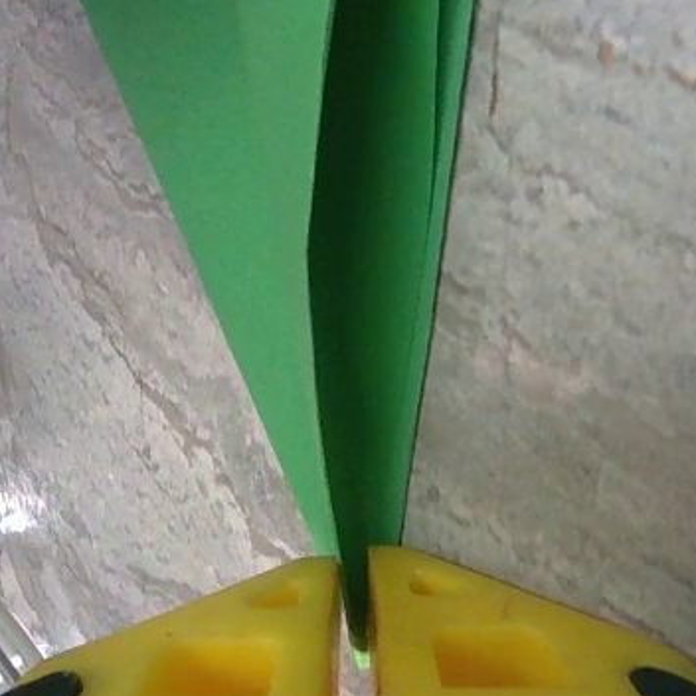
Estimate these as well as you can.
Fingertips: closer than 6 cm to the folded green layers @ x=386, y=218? Yes.
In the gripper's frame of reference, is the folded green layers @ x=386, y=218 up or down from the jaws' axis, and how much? 4.5 cm up.
